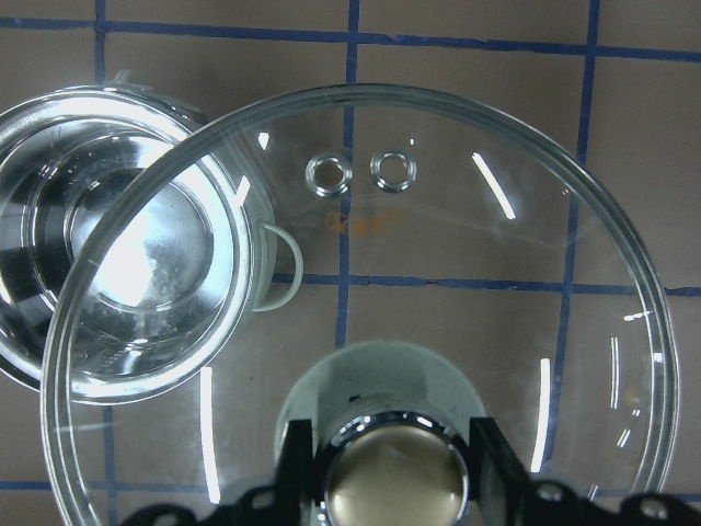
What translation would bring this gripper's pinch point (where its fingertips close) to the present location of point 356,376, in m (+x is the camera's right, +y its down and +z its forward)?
(-0.011, -0.023, 0.001)

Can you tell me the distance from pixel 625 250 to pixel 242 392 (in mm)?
432

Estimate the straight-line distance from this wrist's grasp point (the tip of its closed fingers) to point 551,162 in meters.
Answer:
0.124

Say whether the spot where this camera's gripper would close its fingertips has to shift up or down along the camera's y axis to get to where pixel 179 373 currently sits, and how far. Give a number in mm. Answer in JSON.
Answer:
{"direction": "down", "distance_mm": 35}

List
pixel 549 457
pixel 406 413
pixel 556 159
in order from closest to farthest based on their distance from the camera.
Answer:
1. pixel 406 413
2. pixel 556 159
3. pixel 549 457

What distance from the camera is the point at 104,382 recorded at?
399 mm

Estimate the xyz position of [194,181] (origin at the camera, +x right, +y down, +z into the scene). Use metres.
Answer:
(-0.137, -0.066, 0.427)

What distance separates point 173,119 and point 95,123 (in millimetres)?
72

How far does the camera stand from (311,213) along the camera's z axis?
50.6cm

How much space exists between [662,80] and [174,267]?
51.3 centimetres

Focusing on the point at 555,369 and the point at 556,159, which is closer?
the point at 556,159

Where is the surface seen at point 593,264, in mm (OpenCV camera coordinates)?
(247, 5, 530)

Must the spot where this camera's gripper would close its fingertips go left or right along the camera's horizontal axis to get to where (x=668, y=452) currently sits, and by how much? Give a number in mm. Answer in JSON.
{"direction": "right", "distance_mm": 118}

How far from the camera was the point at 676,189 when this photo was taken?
52.2 centimetres

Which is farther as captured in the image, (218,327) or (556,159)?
(218,327)

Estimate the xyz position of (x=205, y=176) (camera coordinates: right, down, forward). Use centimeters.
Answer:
(-11.7, -6.4, 39.2)

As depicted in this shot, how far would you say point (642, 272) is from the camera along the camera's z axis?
201 mm

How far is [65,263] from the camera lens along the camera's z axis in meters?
0.464

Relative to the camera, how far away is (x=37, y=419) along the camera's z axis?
1.761 feet

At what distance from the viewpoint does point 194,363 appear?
0.424 meters

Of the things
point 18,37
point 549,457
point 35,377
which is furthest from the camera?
point 549,457

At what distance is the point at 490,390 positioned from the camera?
54.6 cm

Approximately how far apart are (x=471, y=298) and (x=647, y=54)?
0.300 m

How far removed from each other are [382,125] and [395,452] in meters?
0.385

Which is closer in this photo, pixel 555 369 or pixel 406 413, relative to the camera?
pixel 406 413

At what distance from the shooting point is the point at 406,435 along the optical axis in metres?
0.135

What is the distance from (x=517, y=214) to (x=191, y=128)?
12.59 inches
